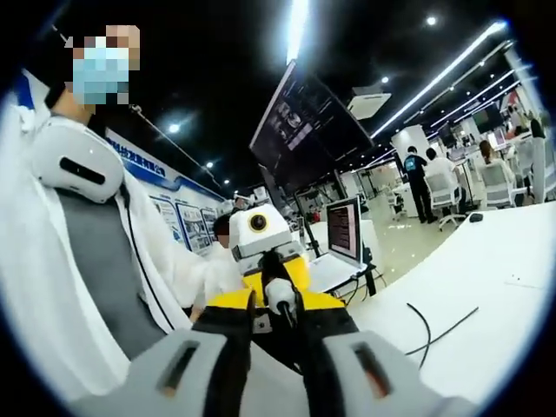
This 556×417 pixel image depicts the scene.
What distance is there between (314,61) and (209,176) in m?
3.737

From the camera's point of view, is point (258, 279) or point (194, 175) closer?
point (258, 279)

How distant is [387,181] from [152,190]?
6192 mm

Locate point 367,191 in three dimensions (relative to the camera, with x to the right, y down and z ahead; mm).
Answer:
(2925, -591, 5439)

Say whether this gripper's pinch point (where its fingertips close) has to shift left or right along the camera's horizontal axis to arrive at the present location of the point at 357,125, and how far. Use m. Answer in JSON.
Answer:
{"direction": "right", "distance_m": 0.216}

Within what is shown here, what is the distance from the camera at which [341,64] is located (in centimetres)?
191.9

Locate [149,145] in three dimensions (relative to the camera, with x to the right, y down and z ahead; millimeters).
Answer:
(-1983, -997, 2216)

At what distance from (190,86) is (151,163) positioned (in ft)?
4.192

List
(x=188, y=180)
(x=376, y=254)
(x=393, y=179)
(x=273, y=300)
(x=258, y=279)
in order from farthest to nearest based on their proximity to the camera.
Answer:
1. (x=393, y=179)
2. (x=188, y=180)
3. (x=376, y=254)
4. (x=258, y=279)
5. (x=273, y=300)

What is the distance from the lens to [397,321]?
381 mm

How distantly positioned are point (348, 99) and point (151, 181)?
131.47 inches

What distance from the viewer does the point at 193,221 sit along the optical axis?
3.023 meters

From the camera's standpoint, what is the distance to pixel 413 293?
45.8 cm

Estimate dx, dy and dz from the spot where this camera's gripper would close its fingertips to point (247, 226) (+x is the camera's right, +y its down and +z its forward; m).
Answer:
(-0.047, -0.039, 0.127)

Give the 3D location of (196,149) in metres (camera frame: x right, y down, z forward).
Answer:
(-1.631, -1.208, 3.311)

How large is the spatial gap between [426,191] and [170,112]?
4.555m

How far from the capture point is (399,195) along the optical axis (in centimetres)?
390.0

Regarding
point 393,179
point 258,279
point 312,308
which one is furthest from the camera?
point 393,179

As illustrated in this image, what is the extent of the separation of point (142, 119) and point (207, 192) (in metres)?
2.724

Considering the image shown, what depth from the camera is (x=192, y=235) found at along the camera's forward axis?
2.751 meters

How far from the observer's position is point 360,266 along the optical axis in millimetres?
564

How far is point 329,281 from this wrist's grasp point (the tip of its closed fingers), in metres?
0.529

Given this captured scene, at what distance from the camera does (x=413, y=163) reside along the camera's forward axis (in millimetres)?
2697

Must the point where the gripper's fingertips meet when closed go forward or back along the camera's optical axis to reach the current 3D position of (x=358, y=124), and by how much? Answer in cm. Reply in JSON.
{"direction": "forward", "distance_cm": 30.7}

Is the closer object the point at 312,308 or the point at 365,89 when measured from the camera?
the point at 312,308

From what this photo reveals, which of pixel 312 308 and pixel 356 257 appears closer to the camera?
pixel 312 308

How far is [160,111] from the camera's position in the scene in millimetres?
1920
